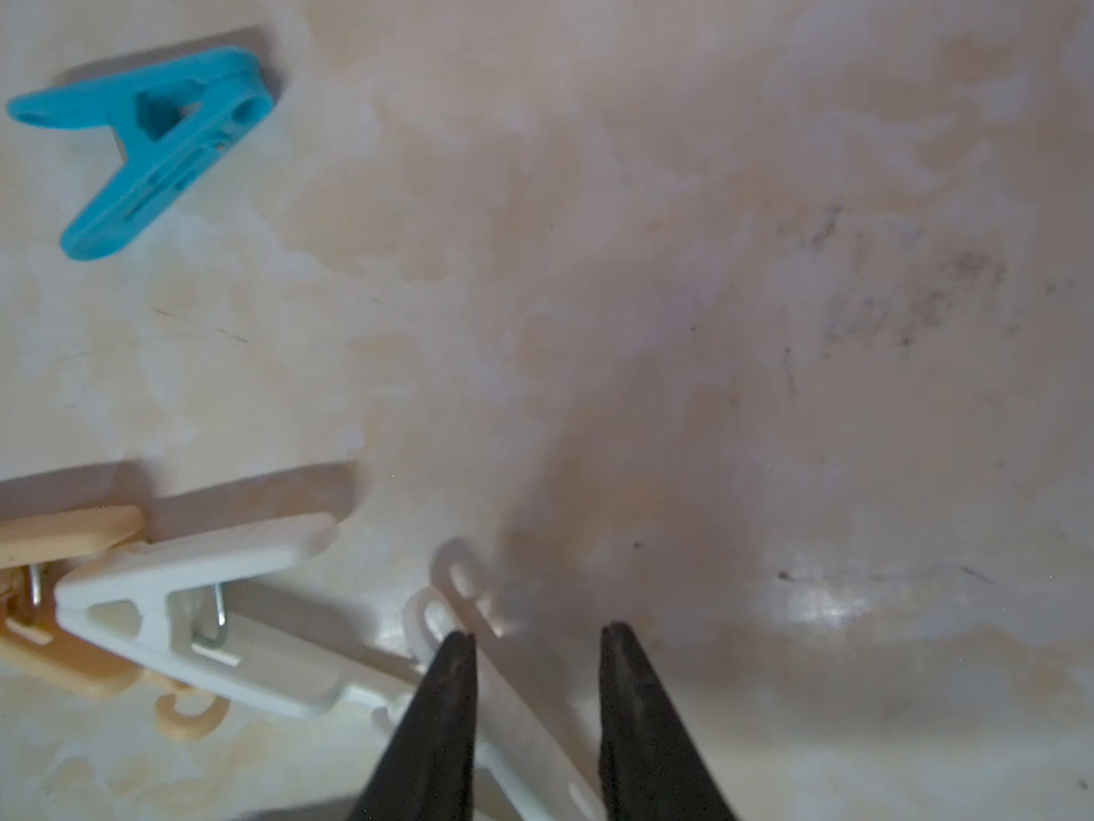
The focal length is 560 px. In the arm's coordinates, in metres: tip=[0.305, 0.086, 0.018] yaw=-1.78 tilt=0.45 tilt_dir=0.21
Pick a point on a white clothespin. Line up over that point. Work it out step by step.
White clothespin: at (525, 735)
Where the gripper would land: (558, 630)
Gap right in the image ≈ -0.005 m
Gap up in the image ≈ -0.014 m
Image right, in the arm's axes = (cos(yaw), sin(yaw)) = (cos(-1.78), sin(-1.78)) = (-0.208, -0.978)
Image up, in the arm's axes = (-sin(yaw), cos(yaw)) = (0.978, -0.208)
Move = gap right × image right + gap up × image up = -0.005 × (-0.208, -0.978) + (-0.014) × (0.978, -0.208) = (-0.013, 0.008) m
New position = tip + move = (0.305, 0.086) + (-0.013, 0.008) = (0.292, 0.094) m
Length of the move = √((-0.013)² + 0.008²) = 0.015 m
Lined up already (within 0.02 m)? 0.015 < 0.02, so yes
